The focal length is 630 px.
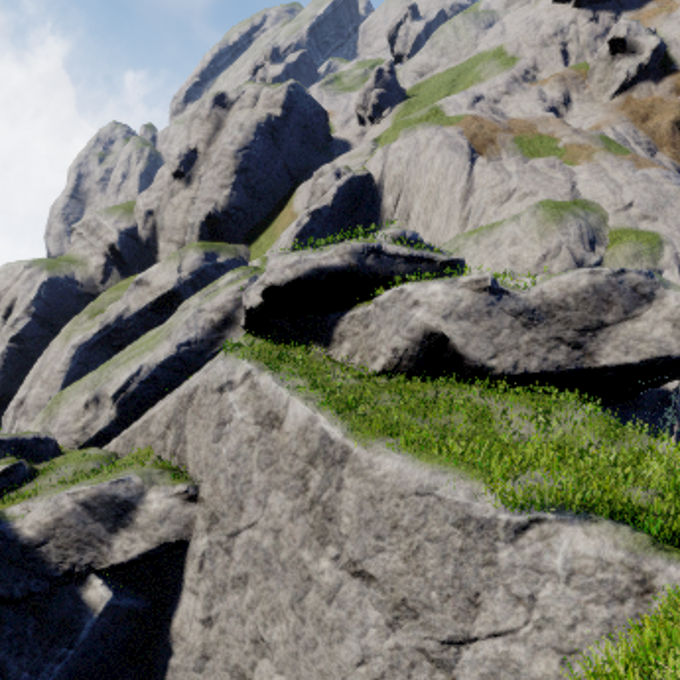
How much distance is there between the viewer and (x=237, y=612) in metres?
23.5

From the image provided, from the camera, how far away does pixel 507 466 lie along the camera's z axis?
18439 mm

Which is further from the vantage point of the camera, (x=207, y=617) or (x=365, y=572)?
(x=207, y=617)

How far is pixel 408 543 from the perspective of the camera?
697 inches

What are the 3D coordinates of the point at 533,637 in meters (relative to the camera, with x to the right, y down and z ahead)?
(4.48, 7.06, 14.92)

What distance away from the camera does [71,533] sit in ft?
84.4

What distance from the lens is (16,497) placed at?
26293 mm

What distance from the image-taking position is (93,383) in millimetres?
38603

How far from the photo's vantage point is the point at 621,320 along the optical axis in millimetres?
27972

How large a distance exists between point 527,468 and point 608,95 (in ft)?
181

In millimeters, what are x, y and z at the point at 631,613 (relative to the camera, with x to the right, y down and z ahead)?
(6074, 5880, 13850)

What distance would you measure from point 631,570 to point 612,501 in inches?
97.2

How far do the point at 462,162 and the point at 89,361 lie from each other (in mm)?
35238

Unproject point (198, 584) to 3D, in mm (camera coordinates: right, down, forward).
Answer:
(-6280, 10883, 26193)

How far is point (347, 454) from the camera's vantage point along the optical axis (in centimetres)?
2041

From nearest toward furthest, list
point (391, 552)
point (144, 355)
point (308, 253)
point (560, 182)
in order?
point (391, 552)
point (308, 253)
point (144, 355)
point (560, 182)

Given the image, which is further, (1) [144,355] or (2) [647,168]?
(2) [647,168]

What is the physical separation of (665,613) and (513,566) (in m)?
6.46

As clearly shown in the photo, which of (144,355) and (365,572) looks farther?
(144,355)

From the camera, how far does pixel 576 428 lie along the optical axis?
2227cm

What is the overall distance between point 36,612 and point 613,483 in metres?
23.8

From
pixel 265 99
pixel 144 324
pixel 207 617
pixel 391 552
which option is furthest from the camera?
pixel 265 99

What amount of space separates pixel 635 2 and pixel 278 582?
264 feet
